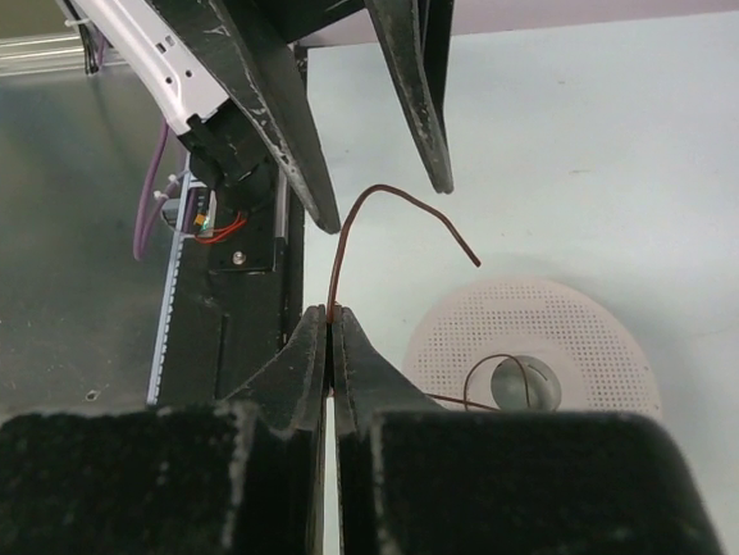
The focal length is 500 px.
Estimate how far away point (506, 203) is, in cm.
55.5
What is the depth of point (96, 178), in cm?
64.1
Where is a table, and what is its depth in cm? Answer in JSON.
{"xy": [637, 141], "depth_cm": 57.6}
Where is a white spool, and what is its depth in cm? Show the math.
Location: (585, 335)
Opposite edges: (412, 336), (642, 351)
Apparent size = √((642 - 412)² + (351 - 336)²) = 230 px
True size ≈ 18.4 cm
Distance from the camera = focal length · true size / apparent size = 500 · 18.4 / 230 = 40.0 cm
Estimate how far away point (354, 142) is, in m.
0.620
